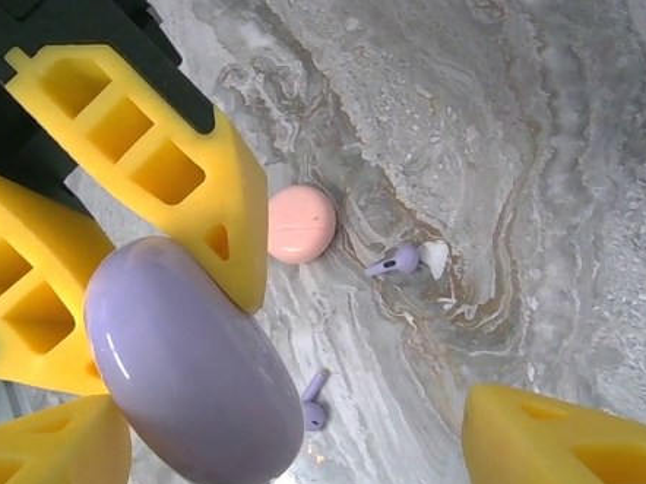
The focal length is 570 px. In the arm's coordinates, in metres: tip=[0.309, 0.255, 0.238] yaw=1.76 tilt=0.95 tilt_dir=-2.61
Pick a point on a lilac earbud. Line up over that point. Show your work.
Lilac earbud: at (314, 388)
Spot straight below the gripper: (296, 415)
Error right in the image ~ -0.093 m, after correcting for the viewing angle (in raw pixels, the point is right of the landing spot)
Error up in the image ~ 0.031 m
Image right, in the arm's axes = (cos(yaw), sin(yaw)) = (cos(1.76), sin(1.76)) = (-0.188, 0.982)
Image up, in the arm's axes = (-sin(yaw), cos(yaw)) = (-0.982, -0.188)
Move = error right * image right + error up * image up = -0.093 * (-0.188, 0.982) + 0.031 * (-0.982, -0.188) = (-0.013, -0.097) m
Goal = tip + move = (0.309, 0.255) + (-0.013, -0.097) = (0.296, 0.158) m
Distance to move = sqrt((-0.013)**2 + (-0.097)**2) = 0.098 m
Lined up before the move (within 0.02 m)? 0.098 >= 0.02, so no
